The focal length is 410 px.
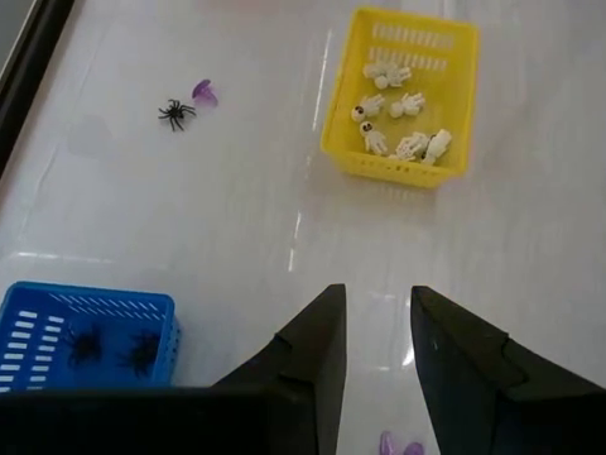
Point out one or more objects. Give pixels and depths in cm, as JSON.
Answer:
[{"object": "blue basket", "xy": [23, 331], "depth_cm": 29.8}]

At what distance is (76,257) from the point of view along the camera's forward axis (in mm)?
356

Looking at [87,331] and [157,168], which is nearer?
[87,331]

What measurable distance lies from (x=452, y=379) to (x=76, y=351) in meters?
0.326

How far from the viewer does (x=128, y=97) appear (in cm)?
40.6

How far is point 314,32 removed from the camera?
16.54 inches

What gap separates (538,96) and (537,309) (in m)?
0.209

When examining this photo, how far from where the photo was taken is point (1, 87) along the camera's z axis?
0.409 m

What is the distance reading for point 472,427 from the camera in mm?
66

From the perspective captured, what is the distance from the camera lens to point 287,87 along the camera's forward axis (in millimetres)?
399

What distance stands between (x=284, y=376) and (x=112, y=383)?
0.303 m

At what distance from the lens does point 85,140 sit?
1.290 ft

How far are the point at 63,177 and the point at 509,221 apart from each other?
393 millimetres

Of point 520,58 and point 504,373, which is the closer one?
point 504,373

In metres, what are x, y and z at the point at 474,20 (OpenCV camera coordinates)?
(0.180, -0.217, 0.413)

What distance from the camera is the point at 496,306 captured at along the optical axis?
1.032 feet

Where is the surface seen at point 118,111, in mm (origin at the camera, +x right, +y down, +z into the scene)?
(-172, -108, 402)

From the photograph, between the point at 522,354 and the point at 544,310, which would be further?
the point at 544,310
